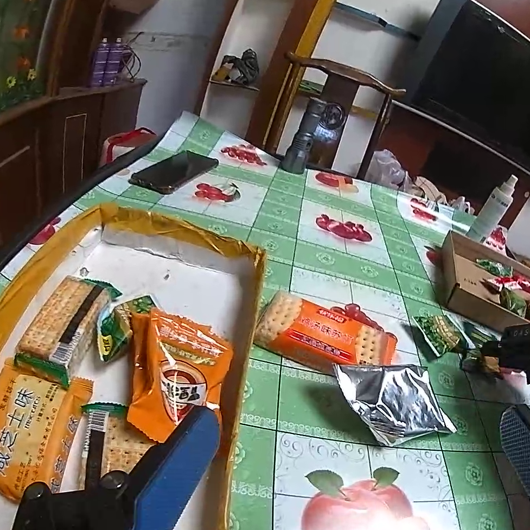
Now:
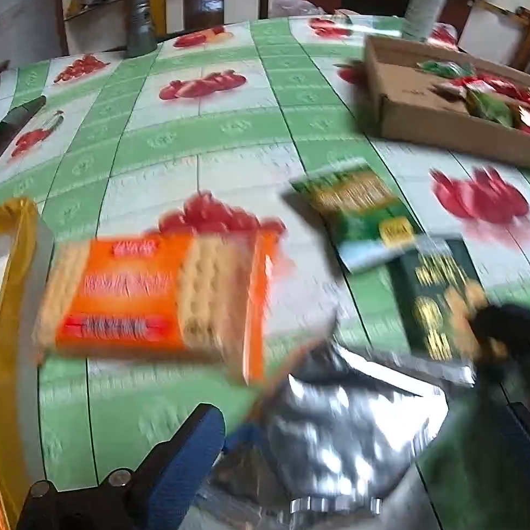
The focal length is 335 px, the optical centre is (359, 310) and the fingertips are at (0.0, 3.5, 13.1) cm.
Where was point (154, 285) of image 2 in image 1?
[344, 337]
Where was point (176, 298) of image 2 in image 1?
[355, 348]
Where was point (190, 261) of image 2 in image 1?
[361, 334]
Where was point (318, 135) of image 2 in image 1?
[414, 296]
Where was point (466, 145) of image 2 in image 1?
[494, 325]
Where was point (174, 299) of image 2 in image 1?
[354, 348]
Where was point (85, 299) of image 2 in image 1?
[302, 326]
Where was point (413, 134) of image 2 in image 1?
[466, 311]
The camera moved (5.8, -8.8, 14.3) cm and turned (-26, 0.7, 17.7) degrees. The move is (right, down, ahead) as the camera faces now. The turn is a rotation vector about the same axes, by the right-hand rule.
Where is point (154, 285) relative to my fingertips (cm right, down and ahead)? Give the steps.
In image 1: (344, 337)
Lens distortion: too large to triangulate
Depth ≈ 12.2 cm
Right of the camera ≈ -8.6 cm
Down from the camera ≈ -1.1 cm
Offset = (right, down, depth) - fingertips = (-8.6, -1.1, 12.2) - (0.0, 3.5, 13.1) = (-8.6, -4.6, -0.9) cm
Between the fingers? no
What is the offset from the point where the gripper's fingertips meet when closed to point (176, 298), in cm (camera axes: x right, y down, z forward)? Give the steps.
In image 1: (355, 348)
Lens distortion: too large to triangulate
Depth ≈ 12.2 cm
Right of the camera ≈ -7.5 cm
Down from the camera ≈ -0.5 cm
Offset = (right, down, depth) - fingertips = (-7.5, -0.5, 12.2) - (0.0, 3.5, 13.1) = (-7.5, -4.0, -0.9) cm
Between the fingers? no
